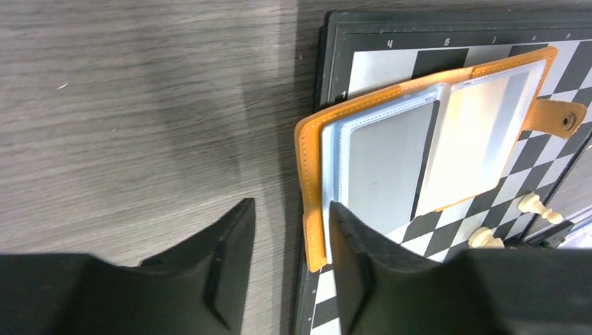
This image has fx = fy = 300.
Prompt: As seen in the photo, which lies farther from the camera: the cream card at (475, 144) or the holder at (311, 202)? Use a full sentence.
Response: Of the cream card at (475, 144) and the holder at (311, 202), the one sitting further away is the cream card.

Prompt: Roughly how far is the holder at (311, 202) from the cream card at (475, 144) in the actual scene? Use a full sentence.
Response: Measured in 3D, the distance from the holder at (311, 202) to the cream card at (475, 144) is 4.2 inches.

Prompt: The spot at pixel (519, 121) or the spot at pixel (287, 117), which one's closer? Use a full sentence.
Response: Of the spot at pixel (287, 117) and the spot at pixel (519, 121), nearest the camera position is the spot at pixel (287, 117).

